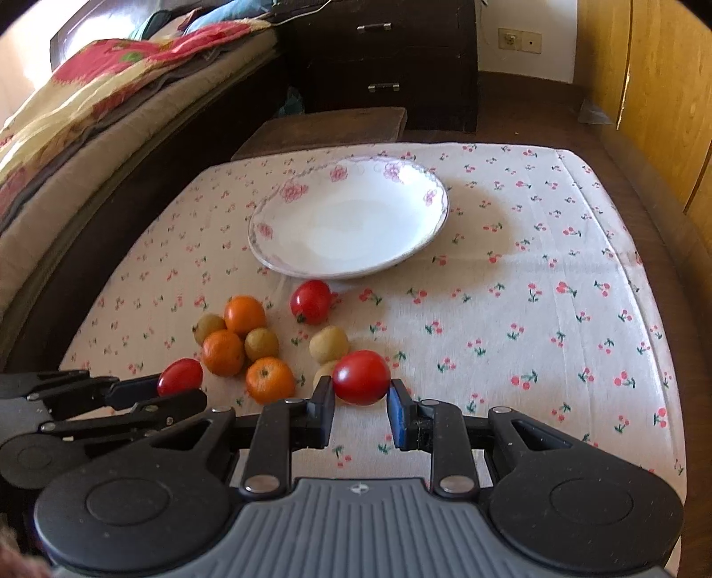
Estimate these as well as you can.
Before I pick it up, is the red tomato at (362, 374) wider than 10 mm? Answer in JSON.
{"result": true}
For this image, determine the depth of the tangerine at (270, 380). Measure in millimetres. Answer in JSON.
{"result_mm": 208}
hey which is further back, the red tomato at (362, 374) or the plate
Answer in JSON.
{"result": "plate"}
